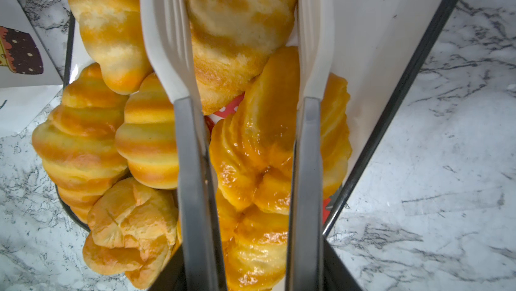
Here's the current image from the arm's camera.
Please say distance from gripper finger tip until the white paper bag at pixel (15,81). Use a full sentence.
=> The separation between the fingertips and the white paper bag at pixel (15,81) measures 24.4 centimeters.
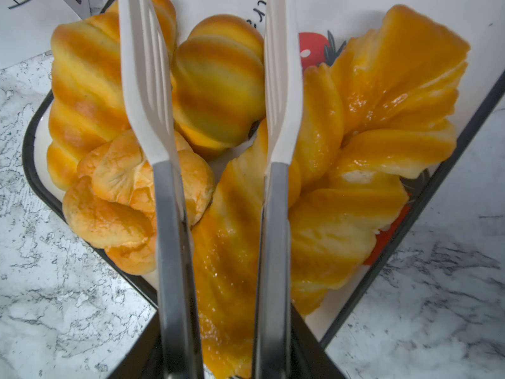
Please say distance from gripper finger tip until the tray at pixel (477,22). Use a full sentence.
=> The separation between the fingertips and the tray at pixel (477,22) measures 23.3 centimeters.
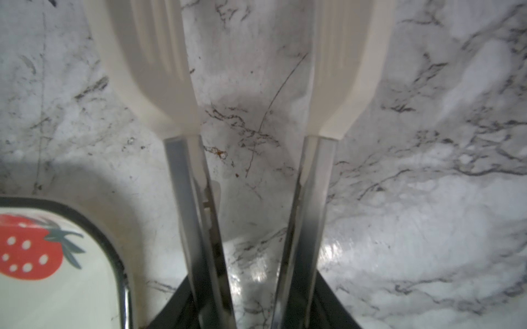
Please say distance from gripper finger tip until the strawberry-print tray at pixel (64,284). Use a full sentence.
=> The separation between the fingertips and the strawberry-print tray at pixel (64,284) measures 11.6 centimeters.
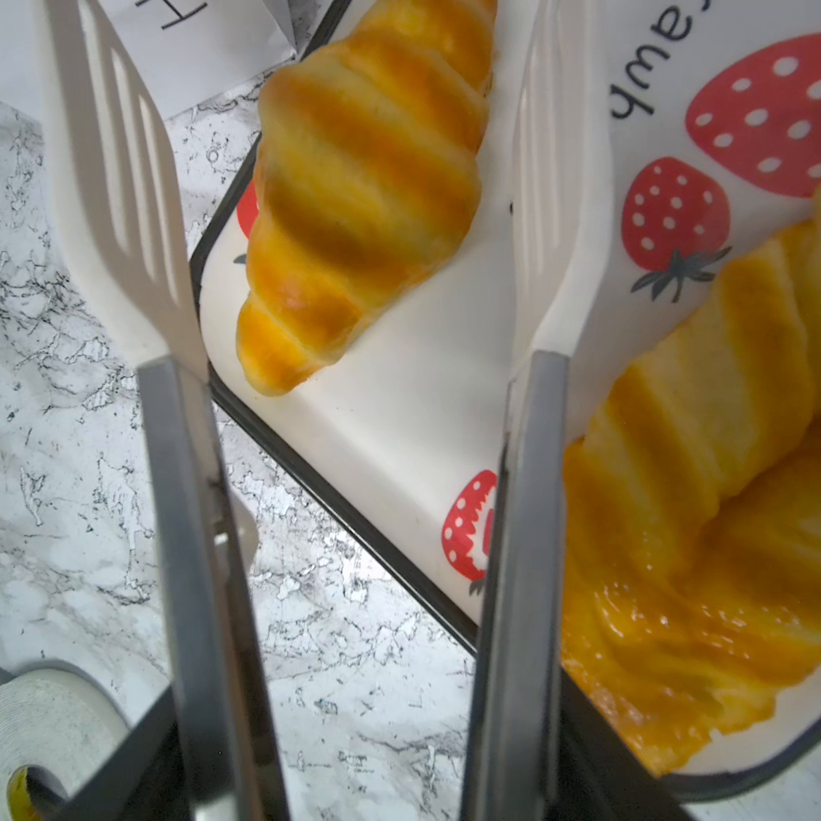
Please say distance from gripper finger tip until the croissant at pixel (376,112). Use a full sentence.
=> The separation between the fingertips and the croissant at pixel (376,112) measures 13.4 centimeters.
